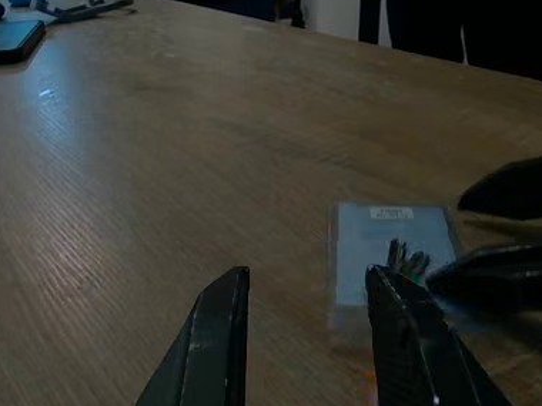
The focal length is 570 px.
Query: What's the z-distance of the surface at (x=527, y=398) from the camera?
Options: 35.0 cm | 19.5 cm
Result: 19.5 cm
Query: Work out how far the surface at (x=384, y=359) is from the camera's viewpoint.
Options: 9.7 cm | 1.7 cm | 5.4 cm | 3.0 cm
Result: 9.7 cm
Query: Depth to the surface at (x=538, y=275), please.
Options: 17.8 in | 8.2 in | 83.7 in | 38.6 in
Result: 8.2 in
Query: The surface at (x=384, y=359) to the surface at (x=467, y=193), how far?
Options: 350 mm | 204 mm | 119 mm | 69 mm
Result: 204 mm
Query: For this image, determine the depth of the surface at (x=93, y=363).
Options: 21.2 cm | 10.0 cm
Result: 21.2 cm
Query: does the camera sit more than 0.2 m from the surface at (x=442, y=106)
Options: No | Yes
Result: Yes
